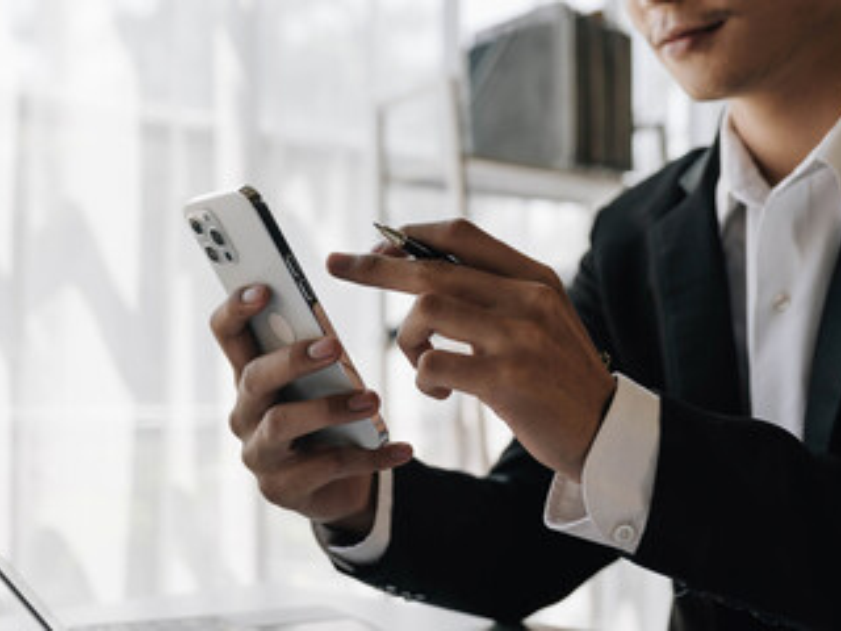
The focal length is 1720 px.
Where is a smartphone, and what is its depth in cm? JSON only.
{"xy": [287, 306], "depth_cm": 94.6}
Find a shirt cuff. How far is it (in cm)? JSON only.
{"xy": [613, 474], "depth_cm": 90.1}
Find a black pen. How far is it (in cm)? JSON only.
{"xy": [413, 245], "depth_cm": 86.8}
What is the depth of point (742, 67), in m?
1.155
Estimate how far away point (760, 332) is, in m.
1.188
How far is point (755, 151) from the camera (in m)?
1.256
